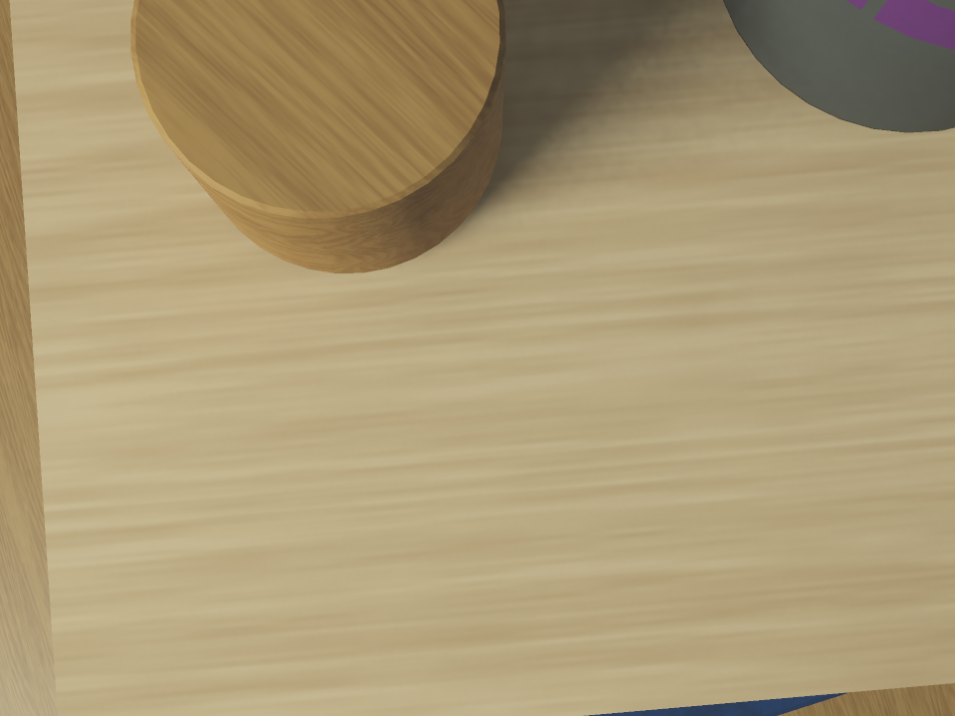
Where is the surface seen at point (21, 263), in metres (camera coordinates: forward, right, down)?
(1.543, -0.366, -0.076)

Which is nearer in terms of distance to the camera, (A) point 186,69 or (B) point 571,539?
(A) point 186,69

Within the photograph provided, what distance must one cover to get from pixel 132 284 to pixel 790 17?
116 millimetres

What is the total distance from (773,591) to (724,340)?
42 millimetres

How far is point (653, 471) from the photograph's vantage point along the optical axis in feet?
1.045

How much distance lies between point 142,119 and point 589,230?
0.078 meters

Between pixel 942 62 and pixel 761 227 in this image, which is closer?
pixel 942 62

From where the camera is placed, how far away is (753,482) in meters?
0.318

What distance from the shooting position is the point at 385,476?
319mm

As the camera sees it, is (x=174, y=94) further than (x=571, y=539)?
No

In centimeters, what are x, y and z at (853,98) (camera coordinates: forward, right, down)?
(30.5, 6.0, -4.1)

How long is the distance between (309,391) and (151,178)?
0.147ft

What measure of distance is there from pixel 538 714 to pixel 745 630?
0.120 ft

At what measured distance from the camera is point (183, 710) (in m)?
0.315

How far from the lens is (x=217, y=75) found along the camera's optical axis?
26.4cm

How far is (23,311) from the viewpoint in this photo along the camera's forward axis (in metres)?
1.539

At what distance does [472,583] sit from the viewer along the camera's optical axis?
0.317m

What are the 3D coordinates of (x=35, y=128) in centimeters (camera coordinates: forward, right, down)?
(32.4, -7.5, -3.9)

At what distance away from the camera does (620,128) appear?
32.3 cm

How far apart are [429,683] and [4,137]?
1.312 meters

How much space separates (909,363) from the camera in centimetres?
32.0
